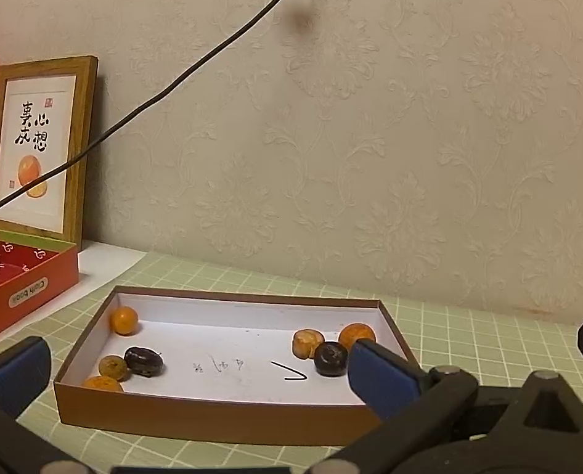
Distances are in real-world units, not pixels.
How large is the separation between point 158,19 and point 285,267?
1.536 feet

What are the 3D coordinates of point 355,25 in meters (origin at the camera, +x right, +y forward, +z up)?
(0.104, 0.622, 0.307)

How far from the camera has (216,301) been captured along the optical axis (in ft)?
1.79

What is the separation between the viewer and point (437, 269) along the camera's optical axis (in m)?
0.69

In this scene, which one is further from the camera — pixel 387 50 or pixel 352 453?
pixel 387 50

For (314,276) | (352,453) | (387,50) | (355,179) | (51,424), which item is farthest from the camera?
(314,276)

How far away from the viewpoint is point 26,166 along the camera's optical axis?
74.9cm

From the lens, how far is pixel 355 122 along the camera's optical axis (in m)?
0.66

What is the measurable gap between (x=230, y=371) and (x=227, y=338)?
0.07 metres

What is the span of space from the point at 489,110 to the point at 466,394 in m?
0.62

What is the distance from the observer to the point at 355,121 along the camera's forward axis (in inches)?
26.09

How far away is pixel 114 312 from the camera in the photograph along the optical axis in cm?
50.5

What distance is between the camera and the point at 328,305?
0.56 m

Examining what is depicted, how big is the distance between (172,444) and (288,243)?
1.417ft

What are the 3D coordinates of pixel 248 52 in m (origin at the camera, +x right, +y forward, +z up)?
(-0.060, 0.670, 0.285)

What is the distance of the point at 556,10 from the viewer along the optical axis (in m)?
0.54

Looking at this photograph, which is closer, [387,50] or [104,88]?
[387,50]
